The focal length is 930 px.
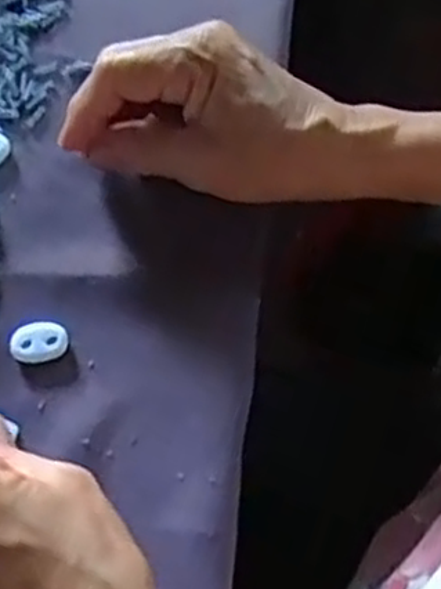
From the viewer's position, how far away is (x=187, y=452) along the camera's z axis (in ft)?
1.184

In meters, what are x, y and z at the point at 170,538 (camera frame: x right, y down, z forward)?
(-0.018, 0.088, 0.348)

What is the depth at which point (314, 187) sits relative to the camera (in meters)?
0.376

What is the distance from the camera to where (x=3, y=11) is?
17.62 inches

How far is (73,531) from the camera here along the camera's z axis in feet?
0.968

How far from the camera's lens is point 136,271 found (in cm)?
39.4

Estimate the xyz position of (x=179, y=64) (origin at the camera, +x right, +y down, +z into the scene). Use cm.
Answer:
(-1.6, -9.0, 35.7)

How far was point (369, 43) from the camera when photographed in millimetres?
897

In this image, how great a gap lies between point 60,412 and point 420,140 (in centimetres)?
17.9

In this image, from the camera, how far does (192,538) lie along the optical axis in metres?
0.347

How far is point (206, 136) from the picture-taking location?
0.367 meters

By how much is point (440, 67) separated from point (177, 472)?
661mm

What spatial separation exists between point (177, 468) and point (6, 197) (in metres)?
0.144

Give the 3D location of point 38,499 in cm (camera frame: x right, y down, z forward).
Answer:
(-5.7, 6.3, 29.8)

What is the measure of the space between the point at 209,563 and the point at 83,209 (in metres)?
0.159

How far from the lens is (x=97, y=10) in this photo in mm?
455

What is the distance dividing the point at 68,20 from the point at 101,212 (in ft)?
0.356
